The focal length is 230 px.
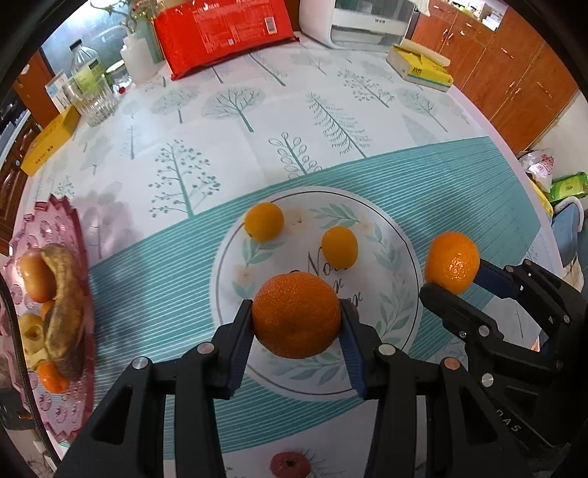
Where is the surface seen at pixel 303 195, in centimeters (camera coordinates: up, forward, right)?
(5.5, 22.3, 1.1)

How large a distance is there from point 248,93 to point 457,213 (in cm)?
33.9

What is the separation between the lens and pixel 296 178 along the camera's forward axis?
22.9 centimetres

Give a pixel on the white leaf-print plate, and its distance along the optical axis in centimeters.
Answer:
(401,294), 19.6 centimeters

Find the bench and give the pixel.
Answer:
[257, 121]

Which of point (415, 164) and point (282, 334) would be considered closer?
point (282, 334)

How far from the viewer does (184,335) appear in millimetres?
174

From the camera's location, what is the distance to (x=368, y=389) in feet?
0.205

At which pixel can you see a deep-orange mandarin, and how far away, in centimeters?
(296, 314), 9.4 centimeters

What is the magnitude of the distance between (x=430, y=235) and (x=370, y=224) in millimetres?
76

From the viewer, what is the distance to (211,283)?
0.625ft

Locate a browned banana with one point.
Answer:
(64,305)

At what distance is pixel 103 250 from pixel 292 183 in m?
0.230

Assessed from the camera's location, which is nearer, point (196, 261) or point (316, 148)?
point (196, 261)

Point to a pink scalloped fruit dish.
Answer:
(55, 221)

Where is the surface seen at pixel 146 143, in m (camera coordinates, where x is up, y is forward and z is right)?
(0.147, 0.241, -0.203)

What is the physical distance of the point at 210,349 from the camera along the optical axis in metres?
0.075

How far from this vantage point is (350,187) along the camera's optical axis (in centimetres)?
23.0

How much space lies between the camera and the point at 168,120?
0.842 feet

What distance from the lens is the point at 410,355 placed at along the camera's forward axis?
17.8cm

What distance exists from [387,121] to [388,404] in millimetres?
343

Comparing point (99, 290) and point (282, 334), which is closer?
point (282, 334)
